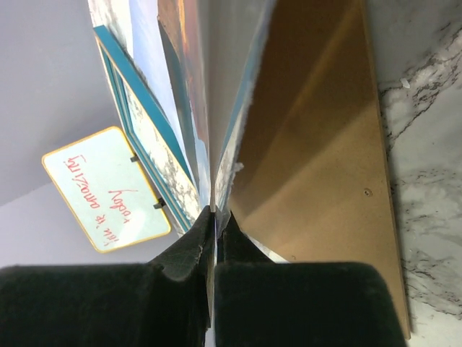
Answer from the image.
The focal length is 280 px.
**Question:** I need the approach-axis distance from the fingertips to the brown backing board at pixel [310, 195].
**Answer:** 1.7 inches

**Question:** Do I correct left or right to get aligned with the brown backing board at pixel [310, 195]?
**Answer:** right

